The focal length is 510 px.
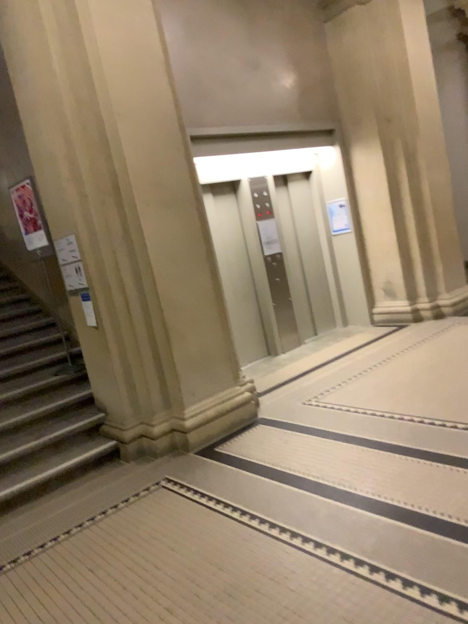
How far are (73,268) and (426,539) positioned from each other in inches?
123

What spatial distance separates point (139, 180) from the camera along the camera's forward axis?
382 centimetres

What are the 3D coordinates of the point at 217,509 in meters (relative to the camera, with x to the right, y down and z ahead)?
(-0.09, 1.18, 2.98)

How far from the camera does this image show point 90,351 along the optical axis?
420cm

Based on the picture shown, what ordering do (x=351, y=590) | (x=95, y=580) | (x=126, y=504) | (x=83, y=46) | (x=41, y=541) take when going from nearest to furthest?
1. (x=351, y=590)
2. (x=95, y=580)
3. (x=41, y=541)
4. (x=126, y=504)
5. (x=83, y=46)

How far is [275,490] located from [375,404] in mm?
1347

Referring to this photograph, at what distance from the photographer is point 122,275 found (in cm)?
397

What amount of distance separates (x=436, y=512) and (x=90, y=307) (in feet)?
9.15

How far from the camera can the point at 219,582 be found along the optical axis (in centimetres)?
232

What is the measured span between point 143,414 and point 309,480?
5.18 ft

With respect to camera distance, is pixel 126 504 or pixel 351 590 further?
pixel 126 504

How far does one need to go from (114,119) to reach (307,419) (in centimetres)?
271

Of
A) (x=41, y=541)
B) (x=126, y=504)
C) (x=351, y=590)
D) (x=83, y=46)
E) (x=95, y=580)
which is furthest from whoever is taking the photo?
(x=83, y=46)

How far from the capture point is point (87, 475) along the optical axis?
12.6 feet

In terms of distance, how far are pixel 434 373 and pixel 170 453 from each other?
2.32 m

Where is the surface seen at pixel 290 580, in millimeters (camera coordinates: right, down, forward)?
(249, 1196, 2236)

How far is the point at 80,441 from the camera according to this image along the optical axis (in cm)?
421

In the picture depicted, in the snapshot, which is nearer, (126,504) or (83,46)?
(126,504)

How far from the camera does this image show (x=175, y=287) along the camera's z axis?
4.00m

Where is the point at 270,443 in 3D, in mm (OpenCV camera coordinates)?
(275, 1009, 3746)

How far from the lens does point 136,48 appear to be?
3.82 meters

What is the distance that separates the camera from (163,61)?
3992 millimetres

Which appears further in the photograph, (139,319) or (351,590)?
(139,319)
